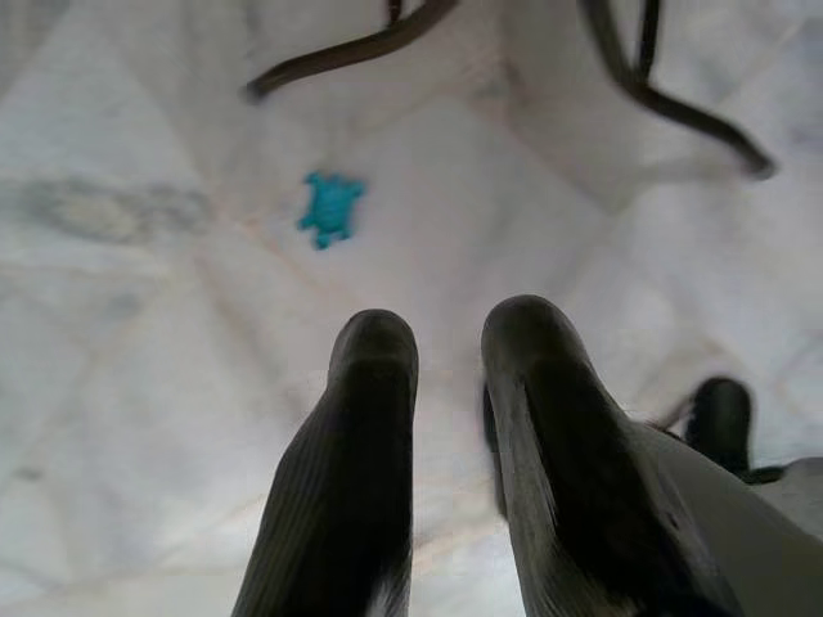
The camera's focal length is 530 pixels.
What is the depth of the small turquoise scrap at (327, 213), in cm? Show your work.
Actual span: about 9.5 cm
Opposite edges: (317, 250), (338, 174)
Span in the image = sqrt((338 - 317)^2 + (250 - 174)^2) = 79 px
Distance from the camera = focal length * actual span / span in the image = 530 * 9.5 / 79 = 63.7 cm
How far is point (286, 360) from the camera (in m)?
0.640
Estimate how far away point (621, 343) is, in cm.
64.2
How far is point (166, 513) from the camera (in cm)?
64.6
